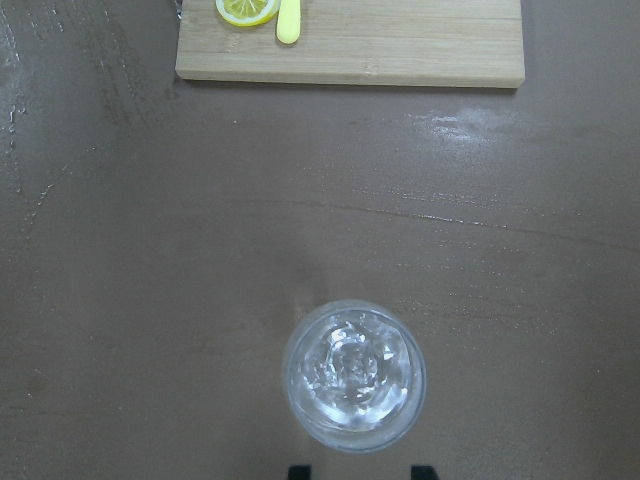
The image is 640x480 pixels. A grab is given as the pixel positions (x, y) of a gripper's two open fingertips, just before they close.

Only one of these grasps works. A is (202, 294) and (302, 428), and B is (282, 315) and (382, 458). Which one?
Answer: B

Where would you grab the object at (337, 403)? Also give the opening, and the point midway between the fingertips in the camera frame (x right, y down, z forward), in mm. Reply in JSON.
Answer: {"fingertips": [[277, 413], [419, 324]], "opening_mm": 89, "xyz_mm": [15, 69, 245]}

